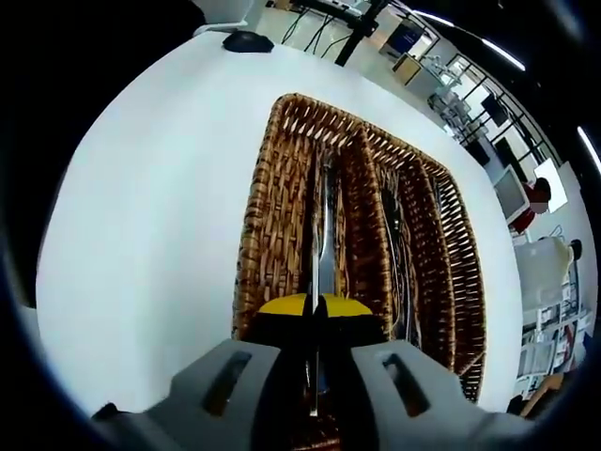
> If I'm looking through this camera, how far away is the spot at (306, 156)?
approx. 19.4 centimeters
> Quick check: how far is the spot at (286, 81) from the table seen at (150, 207)?
approx. 26.6 centimeters
> Find the distance between the knife seen at (325, 235) and the basket seen at (282, 225).
approx. 3.6 centimeters
> depth of the knife seen at (325, 235)
approx. 15.9 centimeters
